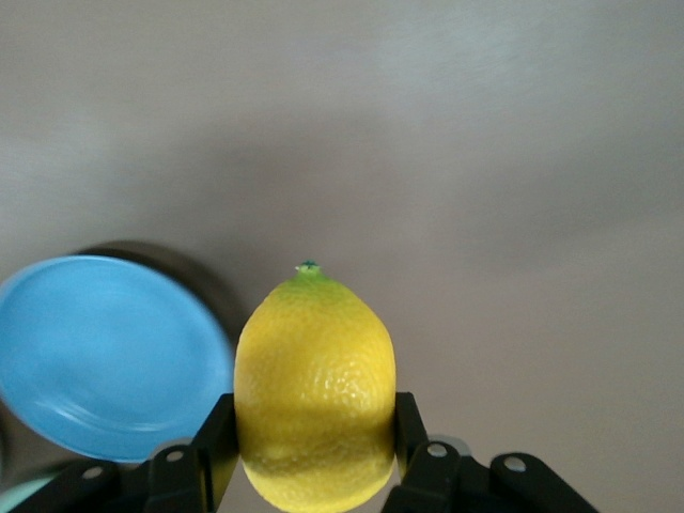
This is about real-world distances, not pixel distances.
The straight-line distance between the spot at (340, 76) and the spot at (560, 398) is 13 in.
The distance from the camera to the spot at (560, 398) is 15 in.
The distance from the camera to the spot at (557, 107) comes out to 12 in.
Looking through the camera, the spot at (142, 493) is about 4 in away.
Between the spot at (514, 362) and the spot at (557, 107), the distance is 8 in.
In this image, the depth of the spot at (514, 362) is roughly 14 in.
Going straight from the spot at (420, 266) to the spot at (142, 493) covers 10 in.
